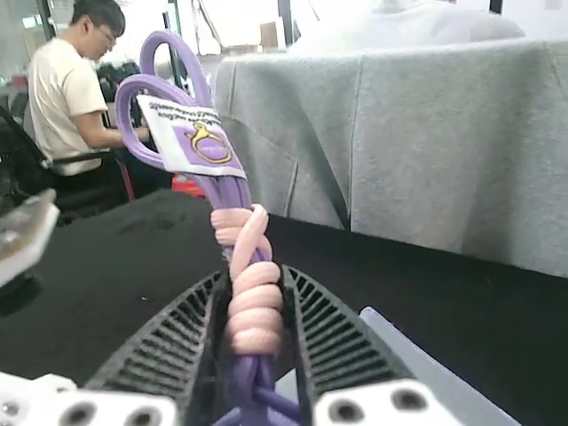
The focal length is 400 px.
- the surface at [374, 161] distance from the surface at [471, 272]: 17.1 centimeters
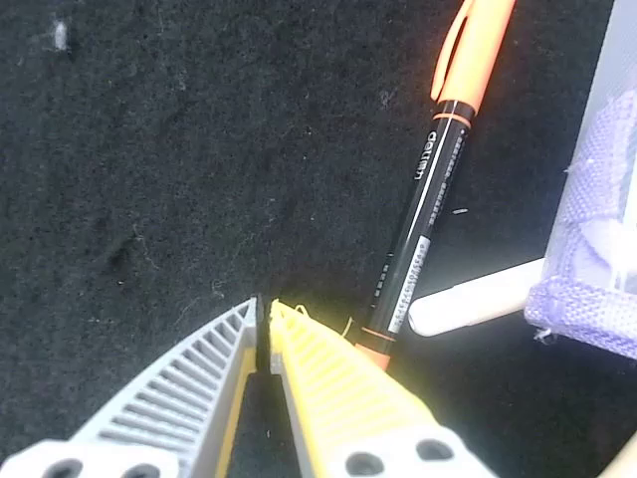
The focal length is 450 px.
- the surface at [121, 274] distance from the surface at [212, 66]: 7.2 centimeters
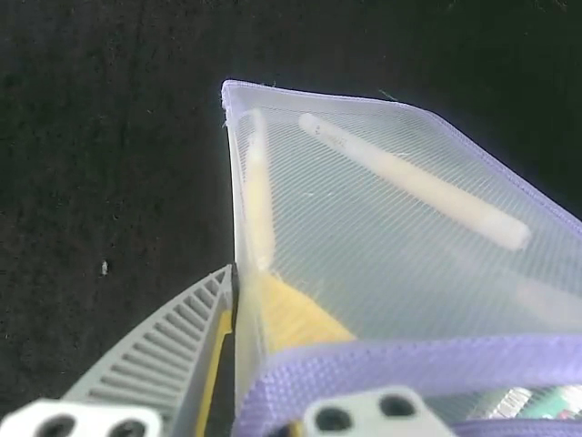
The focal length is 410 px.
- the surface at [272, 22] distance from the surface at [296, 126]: 6.3 centimeters
